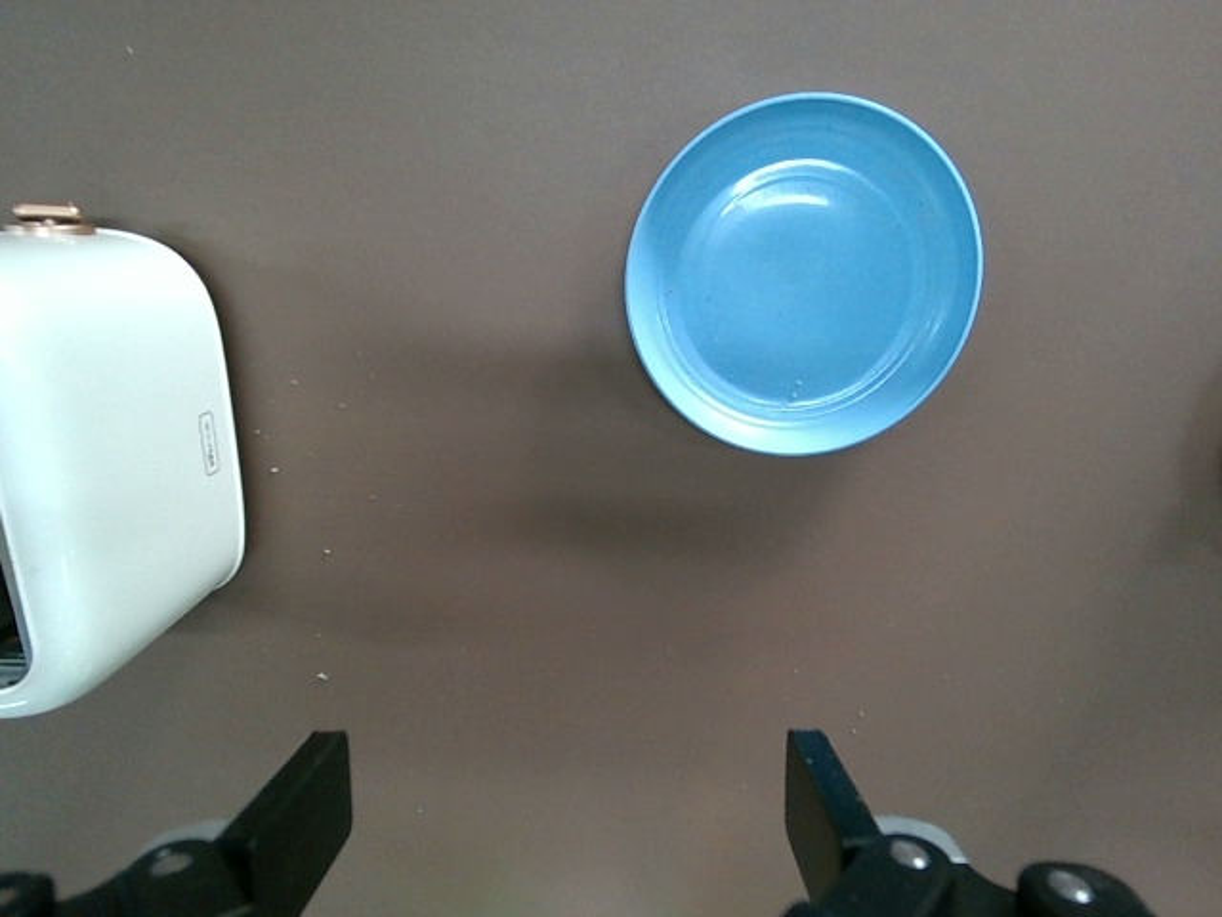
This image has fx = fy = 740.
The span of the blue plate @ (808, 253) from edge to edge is 7.8 inches.
